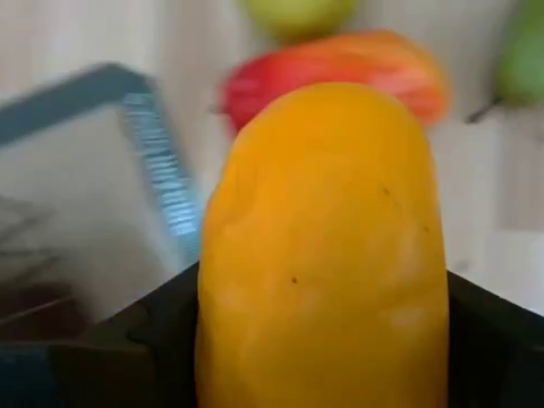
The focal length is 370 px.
Relative to the fingertips, the closer of the mango at column 322, row 333 and the green pear at column 297, row 20 is the mango.
